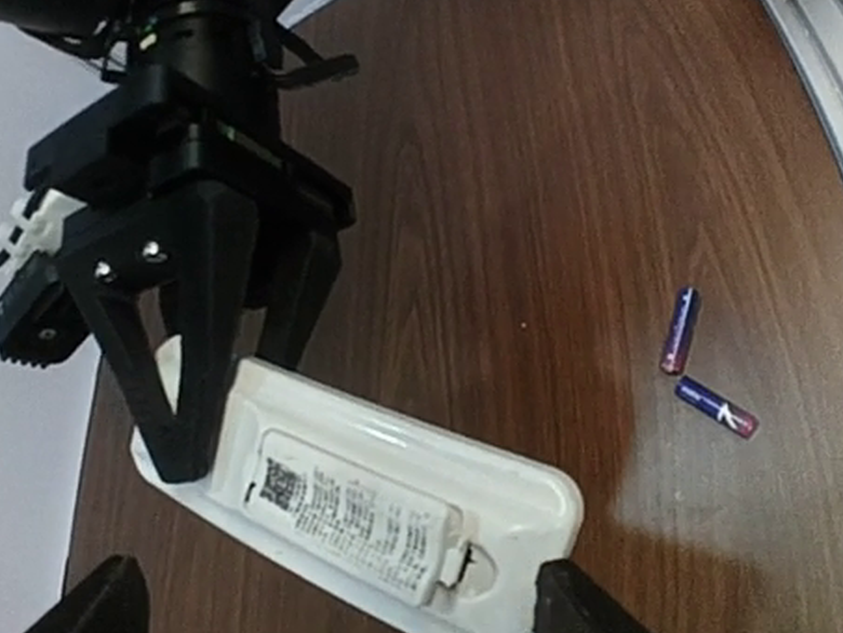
The bluish-purple battery at [678, 343], relative to the gripper: left side or right side? -> right
The bluish-purple battery at [678, 343]: how far in front of the fingers, along the direction the hand points? -> 17.4 cm
